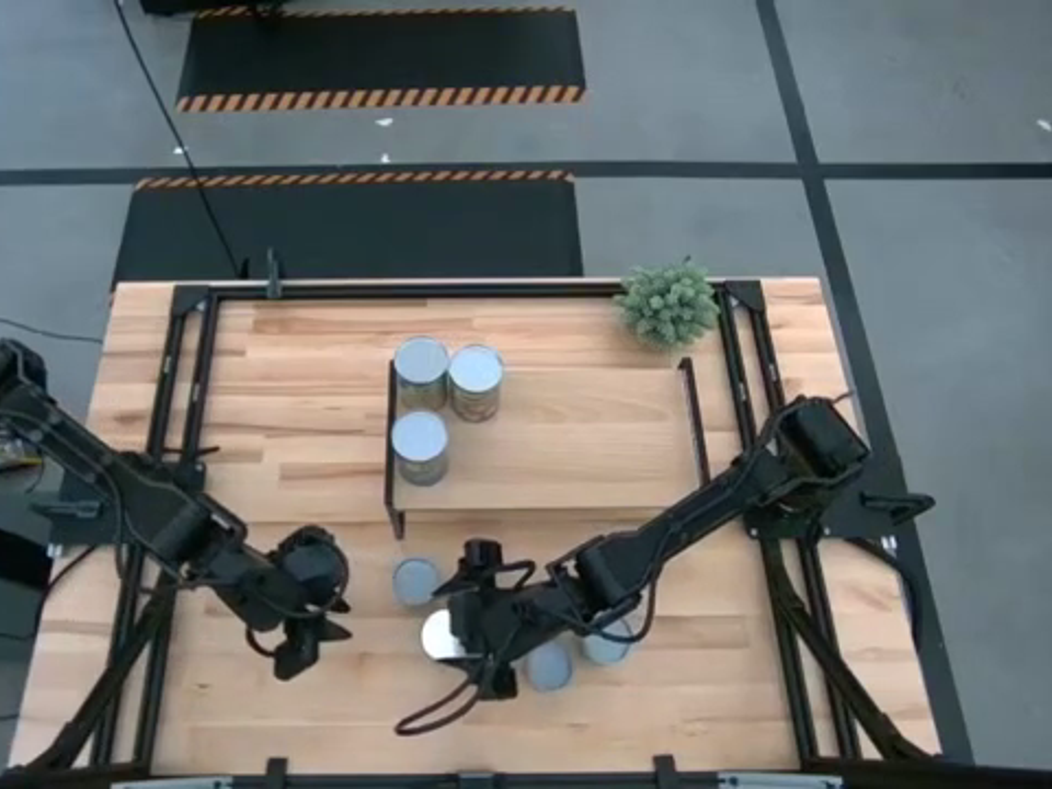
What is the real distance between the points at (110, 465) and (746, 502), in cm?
61.0
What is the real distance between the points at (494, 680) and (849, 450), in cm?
43.7
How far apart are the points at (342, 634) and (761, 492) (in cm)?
48.6
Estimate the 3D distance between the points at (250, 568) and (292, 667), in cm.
13.4
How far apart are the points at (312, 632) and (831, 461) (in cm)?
55.0
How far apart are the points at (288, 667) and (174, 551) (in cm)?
17.0
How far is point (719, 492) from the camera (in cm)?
66.7
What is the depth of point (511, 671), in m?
0.795
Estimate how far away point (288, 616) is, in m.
0.773
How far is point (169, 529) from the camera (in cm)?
68.3
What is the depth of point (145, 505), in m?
0.682
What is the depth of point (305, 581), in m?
0.747
